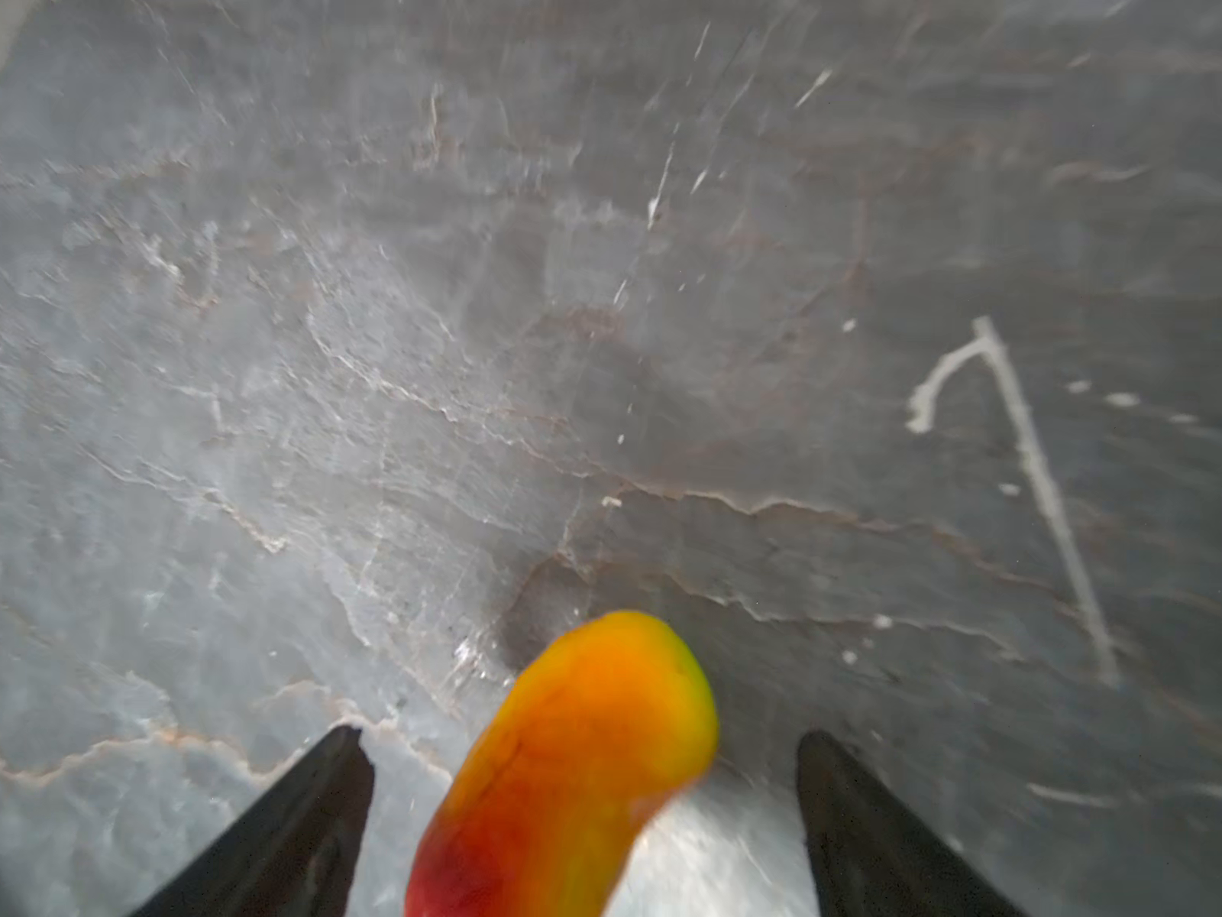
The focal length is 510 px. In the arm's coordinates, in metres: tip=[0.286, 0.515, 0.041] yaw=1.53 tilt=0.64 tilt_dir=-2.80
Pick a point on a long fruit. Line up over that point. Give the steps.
Long fruit: pixel (564, 795)
Going straight down, the gripper lands at: (600, 751)
Gap right in the image ≈ -0.002 m
Gap up in the image ≈ -0.001 m
Image right, in the arm's axes = (cos(yaw), sin(yaw)) = (cos(1.53), sin(1.53)) = (0.041, 0.999)
Image up, in the arm's axes = (-sin(yaw), cos(yaw)) = (-0.999, 0.041)
Move = gap right * image right + gap up * image up = -0.002 * (0.041, 0.999) + (-0.001) * (-0.999, 0.041) = (0.001, -0.002) m
Goal = tip + move = (0.286, 0.515) + (0.001, -0.002) = (0.287, 0.513) m
Distance to move = sqrt(0.001^2 + (-0.002)^2) = 0.002 m
Lined up before moving (within 0.02 m)? 0.002 < 0.02, so yes
